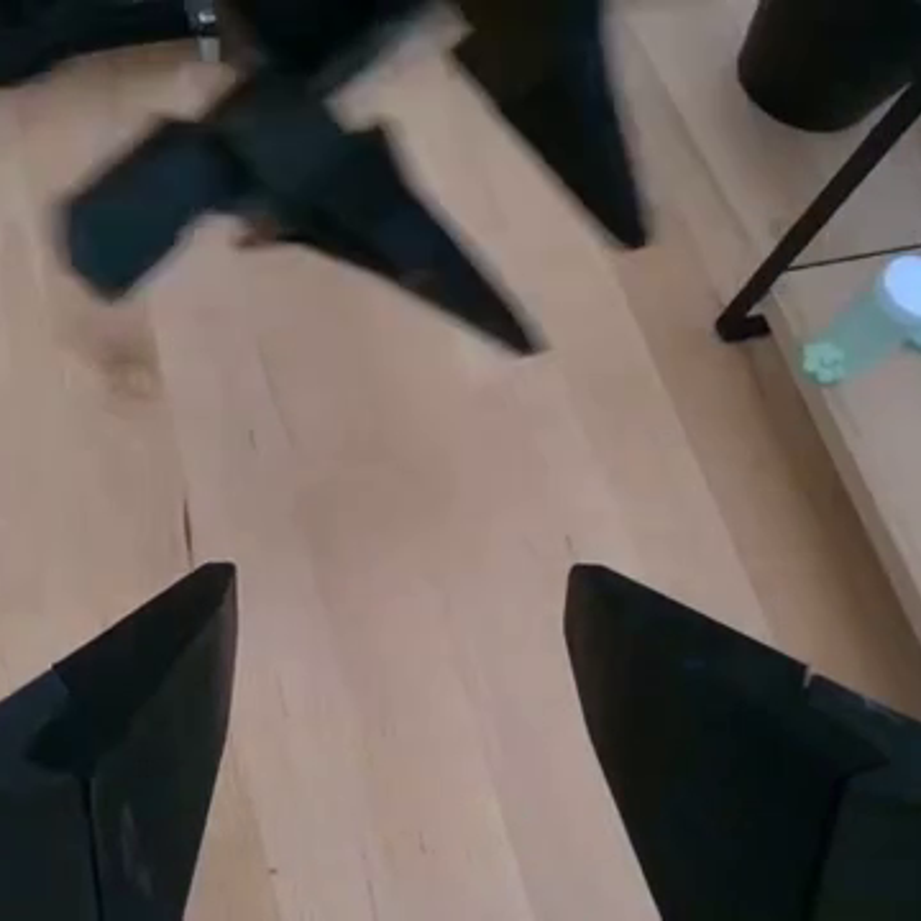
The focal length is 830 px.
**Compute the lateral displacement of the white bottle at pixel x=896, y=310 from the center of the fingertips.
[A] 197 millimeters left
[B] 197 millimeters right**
[B] 197 millimeters right

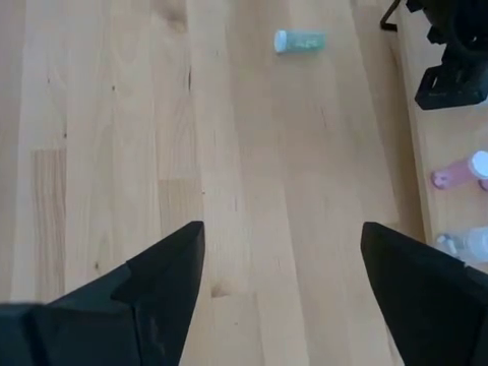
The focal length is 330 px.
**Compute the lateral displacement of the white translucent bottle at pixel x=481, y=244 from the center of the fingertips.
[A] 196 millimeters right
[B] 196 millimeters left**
[A] 196 millimeters right

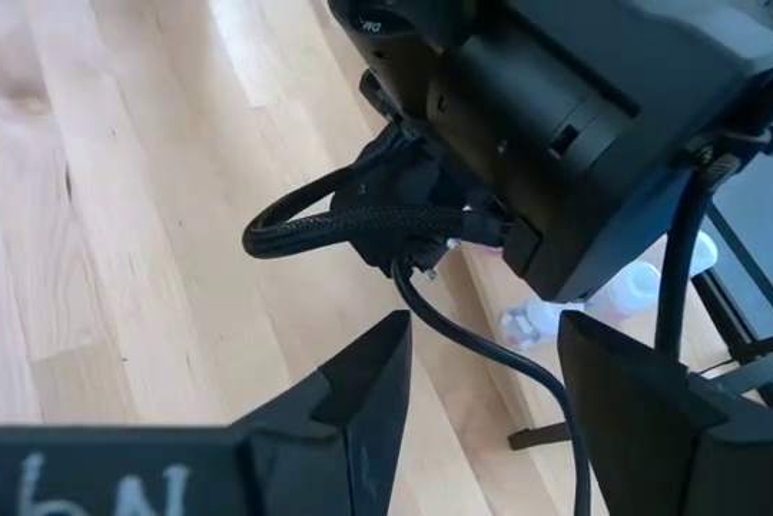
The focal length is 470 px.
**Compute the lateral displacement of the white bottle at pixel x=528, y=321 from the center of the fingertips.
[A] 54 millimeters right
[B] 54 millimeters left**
[A] 54 millimeters right

